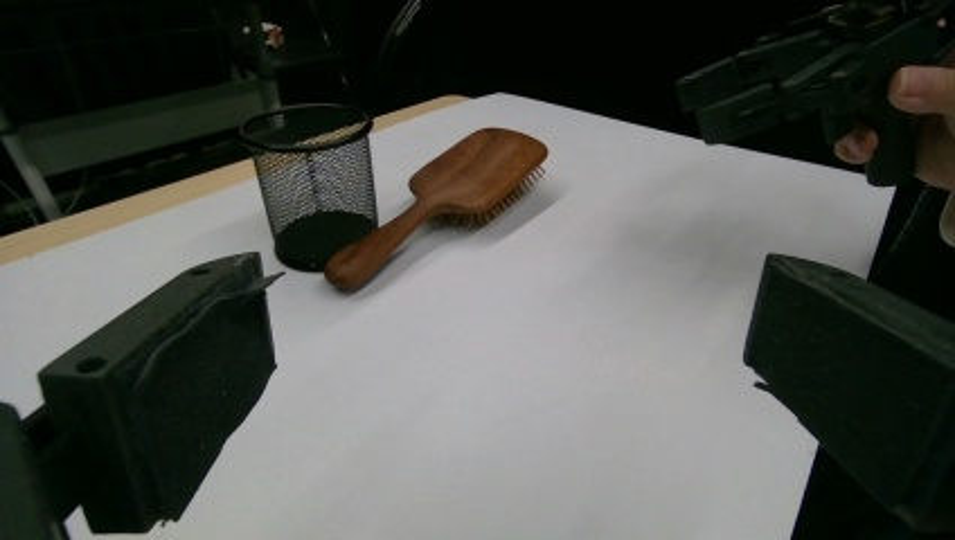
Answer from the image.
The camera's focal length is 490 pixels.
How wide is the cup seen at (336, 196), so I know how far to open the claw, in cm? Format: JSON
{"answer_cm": 7.7}
